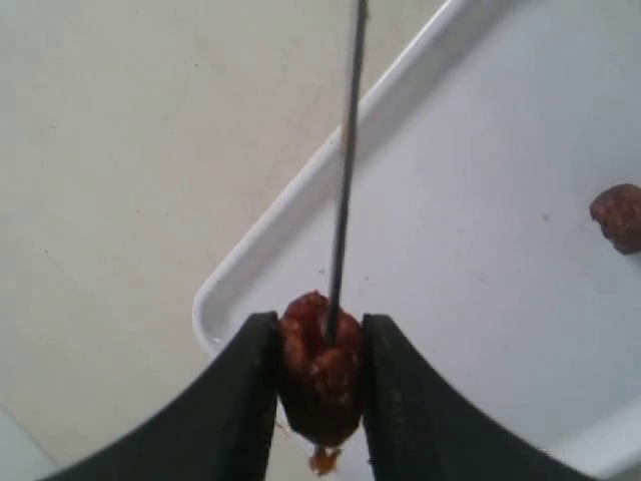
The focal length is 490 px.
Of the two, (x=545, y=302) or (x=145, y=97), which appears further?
(x=145, y=97)

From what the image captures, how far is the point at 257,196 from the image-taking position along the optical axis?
25.9 centimetres

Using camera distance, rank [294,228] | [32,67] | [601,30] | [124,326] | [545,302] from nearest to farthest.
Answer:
1. [601,30]
2. [545,302]
3. [294,228]
4. [32,67]
5. [124,326]

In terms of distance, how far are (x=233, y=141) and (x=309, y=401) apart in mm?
177

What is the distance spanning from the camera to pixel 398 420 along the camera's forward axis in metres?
0.08

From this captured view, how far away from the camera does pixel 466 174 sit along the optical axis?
0.707 ft

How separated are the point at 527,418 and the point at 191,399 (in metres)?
0.21

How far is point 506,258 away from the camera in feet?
0.72

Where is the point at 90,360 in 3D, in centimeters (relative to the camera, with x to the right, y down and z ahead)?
(-15.8, 9.8, 34.4)

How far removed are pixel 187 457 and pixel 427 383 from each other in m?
0.04

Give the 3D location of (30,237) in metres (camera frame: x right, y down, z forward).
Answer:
(-0.192, 0.013, 0.332)

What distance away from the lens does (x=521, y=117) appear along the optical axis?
20.1 centimetres

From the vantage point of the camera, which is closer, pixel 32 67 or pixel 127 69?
pixel 127 69

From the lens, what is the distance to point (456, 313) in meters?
0.23

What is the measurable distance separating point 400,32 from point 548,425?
192 mm

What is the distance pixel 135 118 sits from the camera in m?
0.27

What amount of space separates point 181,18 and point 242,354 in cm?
20.5

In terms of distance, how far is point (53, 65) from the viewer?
285 mm

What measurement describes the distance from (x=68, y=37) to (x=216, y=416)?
0.27 m

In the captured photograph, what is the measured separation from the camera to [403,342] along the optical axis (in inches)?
3.95

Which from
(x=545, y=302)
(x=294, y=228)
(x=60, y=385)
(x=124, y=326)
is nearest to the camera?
(x=545, y=302)

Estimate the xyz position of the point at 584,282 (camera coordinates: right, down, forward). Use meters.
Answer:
(0.112, 0.027, 0.210)

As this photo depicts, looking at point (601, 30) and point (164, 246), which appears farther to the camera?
point (164, 246)
